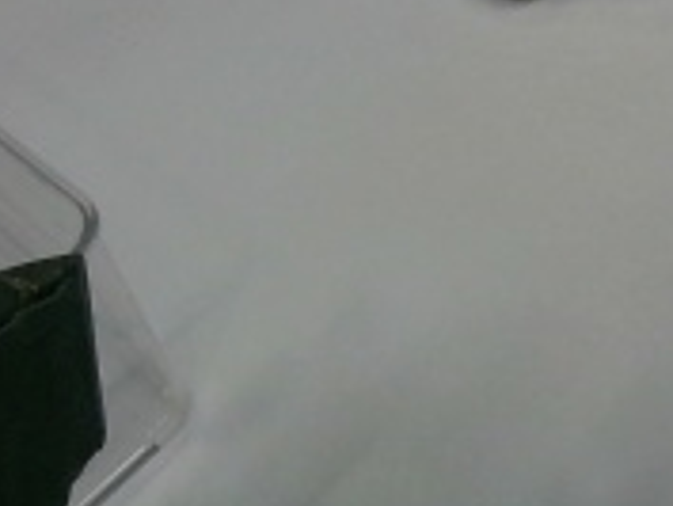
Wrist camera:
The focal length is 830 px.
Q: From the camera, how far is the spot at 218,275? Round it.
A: 0.25 m
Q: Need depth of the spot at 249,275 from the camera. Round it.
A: 0.25 m
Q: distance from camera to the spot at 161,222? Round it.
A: 0.26 m
